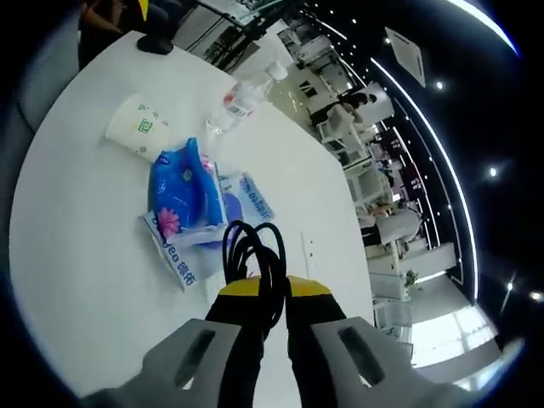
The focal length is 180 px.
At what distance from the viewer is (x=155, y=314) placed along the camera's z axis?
0.141 m

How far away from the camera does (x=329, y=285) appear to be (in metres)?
0.453

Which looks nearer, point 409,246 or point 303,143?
point 303,143

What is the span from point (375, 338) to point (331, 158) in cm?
93.3

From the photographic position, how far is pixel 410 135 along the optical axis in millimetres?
4343

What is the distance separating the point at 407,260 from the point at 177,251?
18.520 ft

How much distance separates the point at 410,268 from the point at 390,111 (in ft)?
15.990

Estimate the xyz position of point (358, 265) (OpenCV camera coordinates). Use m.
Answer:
(0.367, 0.290, 0.693)

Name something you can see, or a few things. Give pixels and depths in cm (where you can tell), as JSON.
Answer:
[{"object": "paper cup", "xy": [140, 127], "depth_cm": 15.2}, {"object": "blue tissue pack", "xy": [180, 189], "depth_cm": 20.7}, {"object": "coiled black cable", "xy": [269, 265]}, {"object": "white table", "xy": [93, 255]}, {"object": "clear water bottle", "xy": [242, 98]}]

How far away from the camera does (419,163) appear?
4.344m

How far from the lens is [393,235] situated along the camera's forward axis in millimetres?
2122

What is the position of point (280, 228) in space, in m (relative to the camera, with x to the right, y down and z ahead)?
(0.011, 0.060, 0.376)

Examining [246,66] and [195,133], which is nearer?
[195,133]

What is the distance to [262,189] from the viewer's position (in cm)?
37.6

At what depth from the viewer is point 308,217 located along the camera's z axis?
491 mm

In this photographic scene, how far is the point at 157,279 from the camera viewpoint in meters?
0.164

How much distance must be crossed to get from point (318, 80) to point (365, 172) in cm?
369.0

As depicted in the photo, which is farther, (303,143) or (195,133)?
(303,143)
